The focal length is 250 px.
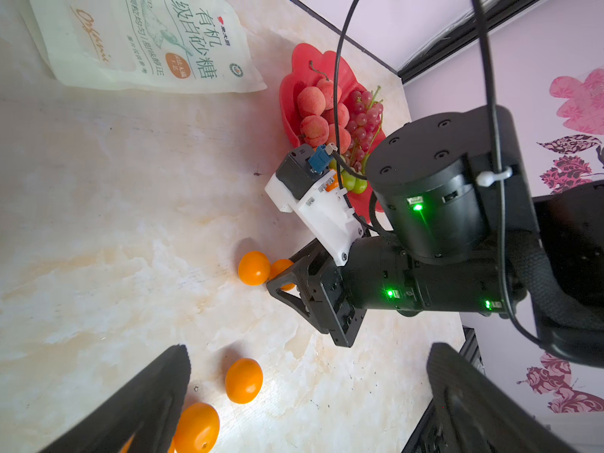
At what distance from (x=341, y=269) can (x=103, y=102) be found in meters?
0.236

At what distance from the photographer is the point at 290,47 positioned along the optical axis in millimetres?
391

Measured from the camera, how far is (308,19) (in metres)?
0.443

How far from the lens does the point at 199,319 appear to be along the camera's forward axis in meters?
0.233

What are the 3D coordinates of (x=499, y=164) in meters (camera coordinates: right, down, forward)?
(0.087, -0.025, 0.108)

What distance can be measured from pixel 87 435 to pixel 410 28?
2.709 feet

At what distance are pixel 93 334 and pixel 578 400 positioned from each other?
93.5 cm

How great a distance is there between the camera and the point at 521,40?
578 millimetres

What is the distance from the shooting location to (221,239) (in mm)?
259

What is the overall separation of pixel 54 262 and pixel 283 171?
16.7 cm

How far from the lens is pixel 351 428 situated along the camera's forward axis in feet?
1.102

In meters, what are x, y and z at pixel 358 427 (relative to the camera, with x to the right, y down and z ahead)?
(0.076, 0.248, 0.346)

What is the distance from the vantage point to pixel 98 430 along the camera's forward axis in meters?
0.063

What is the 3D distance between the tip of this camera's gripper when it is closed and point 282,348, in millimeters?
206

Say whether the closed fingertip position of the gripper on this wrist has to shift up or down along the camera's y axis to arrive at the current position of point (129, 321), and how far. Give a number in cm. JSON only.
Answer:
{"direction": "down", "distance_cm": 2.0}

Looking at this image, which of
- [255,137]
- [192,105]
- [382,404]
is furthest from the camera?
[382,404]

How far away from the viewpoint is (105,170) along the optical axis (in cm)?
20.2

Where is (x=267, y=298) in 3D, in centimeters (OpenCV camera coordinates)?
(-3.7, 7.4, 28.4)

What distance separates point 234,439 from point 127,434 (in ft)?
0.681

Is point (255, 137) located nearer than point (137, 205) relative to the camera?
No

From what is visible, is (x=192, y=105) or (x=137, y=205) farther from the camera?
(x=192, y=105)

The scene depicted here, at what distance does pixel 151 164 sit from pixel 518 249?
270 millimetres

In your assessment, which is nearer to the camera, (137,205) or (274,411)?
(137,205)

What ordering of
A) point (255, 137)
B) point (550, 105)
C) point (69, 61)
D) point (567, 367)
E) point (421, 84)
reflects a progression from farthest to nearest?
point (421, 84)
point (567, 367)
point (550, 105)
point (255, 137)
point (69, 61)

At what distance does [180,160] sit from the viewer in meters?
0.243

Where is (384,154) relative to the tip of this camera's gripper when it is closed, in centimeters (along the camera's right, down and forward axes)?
(4.8, -8.7, 5.1)

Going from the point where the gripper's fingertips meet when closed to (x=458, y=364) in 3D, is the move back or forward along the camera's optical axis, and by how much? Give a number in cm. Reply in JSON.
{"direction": "back", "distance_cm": 1.7}
